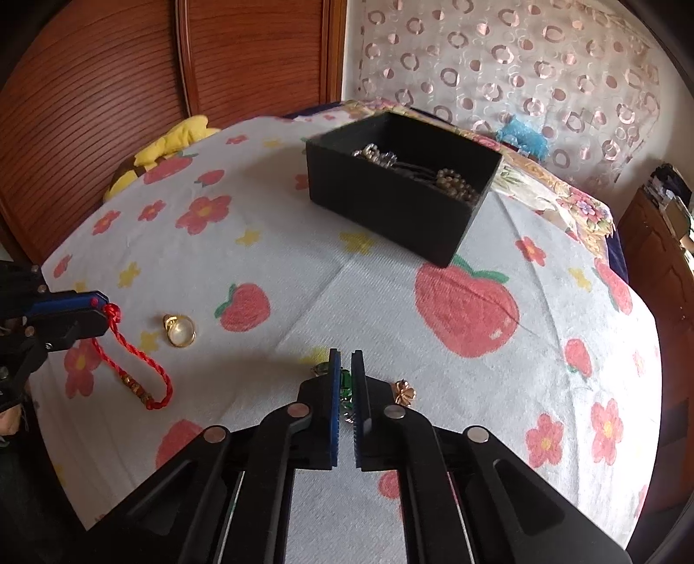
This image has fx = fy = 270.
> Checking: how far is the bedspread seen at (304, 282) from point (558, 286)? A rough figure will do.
21 cm
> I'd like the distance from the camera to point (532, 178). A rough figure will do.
88 cm
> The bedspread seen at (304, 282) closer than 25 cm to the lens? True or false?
true
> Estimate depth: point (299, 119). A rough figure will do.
83 cm
